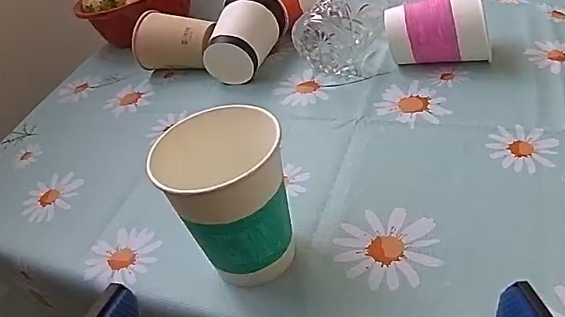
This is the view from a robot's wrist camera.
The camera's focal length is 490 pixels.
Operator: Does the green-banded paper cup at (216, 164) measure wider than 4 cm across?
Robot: Yes.
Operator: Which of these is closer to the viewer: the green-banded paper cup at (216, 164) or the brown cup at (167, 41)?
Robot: The green-banded paper cup.
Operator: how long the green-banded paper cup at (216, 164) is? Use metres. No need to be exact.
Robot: ~0.10 m.
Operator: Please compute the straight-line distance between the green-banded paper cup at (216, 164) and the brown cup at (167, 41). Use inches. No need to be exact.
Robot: ~11 in.
